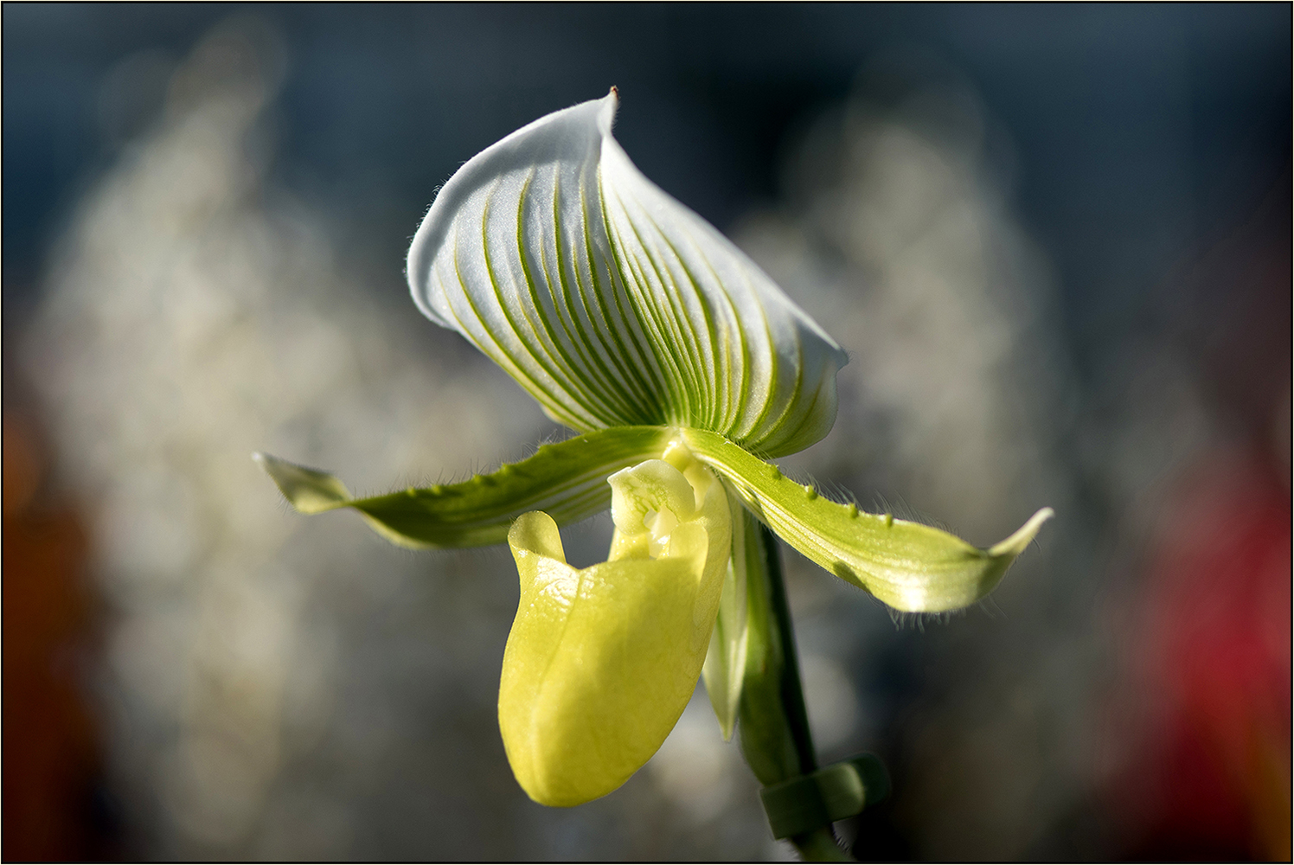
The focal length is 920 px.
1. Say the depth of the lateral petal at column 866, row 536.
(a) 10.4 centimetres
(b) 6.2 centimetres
a
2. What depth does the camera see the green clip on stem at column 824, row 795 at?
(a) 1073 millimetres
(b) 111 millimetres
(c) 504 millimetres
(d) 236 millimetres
b
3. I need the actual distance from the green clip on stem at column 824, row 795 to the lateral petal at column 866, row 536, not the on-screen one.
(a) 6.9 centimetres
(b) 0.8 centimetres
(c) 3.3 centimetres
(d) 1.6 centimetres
c
